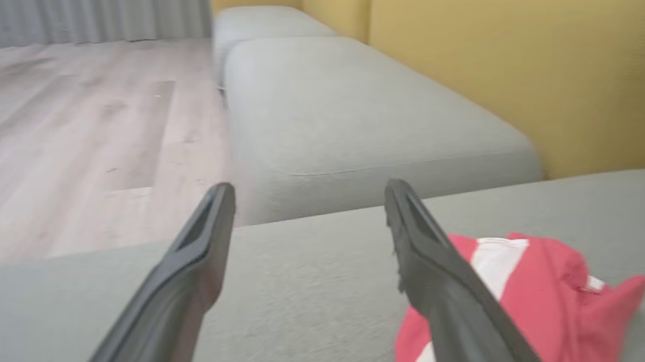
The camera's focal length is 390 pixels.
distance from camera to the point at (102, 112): 1.78 m
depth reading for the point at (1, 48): 3.09 m
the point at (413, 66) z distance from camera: 1.30 m
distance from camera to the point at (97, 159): 1.37 m
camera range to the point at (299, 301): 0.35 m
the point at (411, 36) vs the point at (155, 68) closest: the point at (411, 36)
